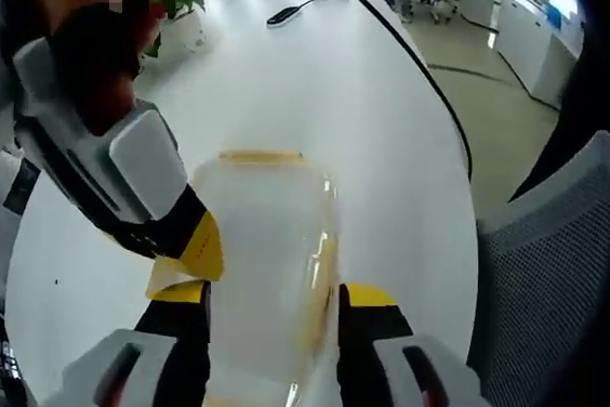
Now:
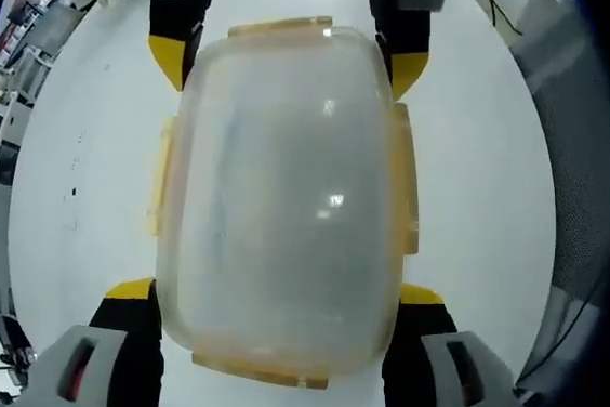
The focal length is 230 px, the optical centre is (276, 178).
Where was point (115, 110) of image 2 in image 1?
[83, 237]
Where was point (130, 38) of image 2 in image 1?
hidden
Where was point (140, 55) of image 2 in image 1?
hidden
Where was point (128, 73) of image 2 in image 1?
hidden
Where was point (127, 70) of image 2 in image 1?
hidden
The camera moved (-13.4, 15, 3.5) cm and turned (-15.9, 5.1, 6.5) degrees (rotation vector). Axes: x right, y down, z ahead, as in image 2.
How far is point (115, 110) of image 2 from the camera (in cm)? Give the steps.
Match in image 1: (83, 237)
Lens distortion: too large to triangulate
Depth by eye: about 23.4 cm
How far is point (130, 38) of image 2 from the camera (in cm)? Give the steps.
Match in image 1: hidden, so can't triangulate
Depth by eye: about 28.3 cm
